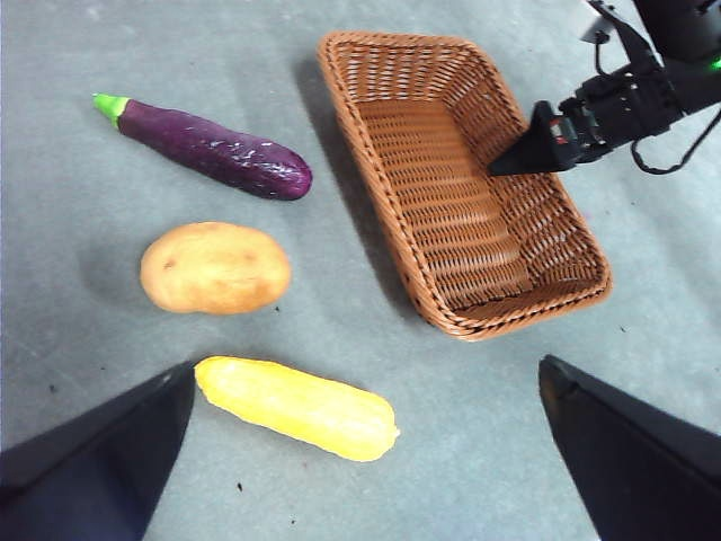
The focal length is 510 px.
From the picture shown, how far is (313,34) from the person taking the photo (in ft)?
1.77

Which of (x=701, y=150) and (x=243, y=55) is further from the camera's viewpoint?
(x=701, y=150)

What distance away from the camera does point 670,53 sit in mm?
372

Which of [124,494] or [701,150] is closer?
[124,494]

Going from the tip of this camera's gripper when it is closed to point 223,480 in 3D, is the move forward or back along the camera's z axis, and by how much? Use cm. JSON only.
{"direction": "forward", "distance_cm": 18.3}

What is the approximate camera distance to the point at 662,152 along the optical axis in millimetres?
703

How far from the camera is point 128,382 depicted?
0.32 metres

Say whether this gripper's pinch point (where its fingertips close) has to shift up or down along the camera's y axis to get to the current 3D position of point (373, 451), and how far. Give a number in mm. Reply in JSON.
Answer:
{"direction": "down", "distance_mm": 88}

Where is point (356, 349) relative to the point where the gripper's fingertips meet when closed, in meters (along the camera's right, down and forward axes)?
(-0.010, 0.033, 0.258)

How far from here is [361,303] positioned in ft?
1.35

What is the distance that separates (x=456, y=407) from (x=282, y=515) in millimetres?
155

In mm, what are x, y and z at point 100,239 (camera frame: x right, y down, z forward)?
(-186, -22, 356)

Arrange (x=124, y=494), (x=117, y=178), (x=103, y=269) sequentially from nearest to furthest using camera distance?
1. (x=124, y=494)
2. (x=103, y=269)
3. (x=117, y=178)

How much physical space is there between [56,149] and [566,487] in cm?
46.3

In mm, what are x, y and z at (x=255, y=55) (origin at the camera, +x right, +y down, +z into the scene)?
(-110, -207, 494)

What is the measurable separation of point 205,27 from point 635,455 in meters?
0.51

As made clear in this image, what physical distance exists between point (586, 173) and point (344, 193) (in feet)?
1.06

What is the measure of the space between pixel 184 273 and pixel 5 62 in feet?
0.79

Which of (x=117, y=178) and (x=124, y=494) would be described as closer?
(x=124, y=494)

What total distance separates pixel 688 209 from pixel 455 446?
0.49m

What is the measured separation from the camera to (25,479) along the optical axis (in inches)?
2.98

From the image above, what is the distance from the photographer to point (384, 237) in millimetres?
451

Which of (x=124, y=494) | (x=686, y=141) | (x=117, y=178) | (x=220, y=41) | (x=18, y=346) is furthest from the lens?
(x=686, y=141)

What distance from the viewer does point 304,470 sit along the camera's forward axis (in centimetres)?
33.6

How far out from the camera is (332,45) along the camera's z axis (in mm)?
444

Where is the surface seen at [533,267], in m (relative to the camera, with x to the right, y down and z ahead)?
(0.156, -0.003, 0.488)

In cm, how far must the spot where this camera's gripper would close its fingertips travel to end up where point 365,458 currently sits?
21.8
